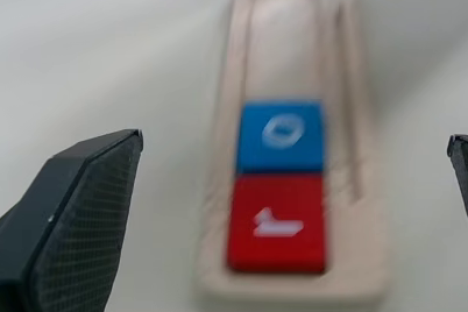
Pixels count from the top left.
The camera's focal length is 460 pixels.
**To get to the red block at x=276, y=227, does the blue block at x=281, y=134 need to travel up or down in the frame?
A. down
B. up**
A. down

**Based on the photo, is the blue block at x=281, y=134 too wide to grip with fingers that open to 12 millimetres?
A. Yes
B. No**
A. Yes

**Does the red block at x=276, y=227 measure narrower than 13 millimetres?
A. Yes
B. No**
B. No

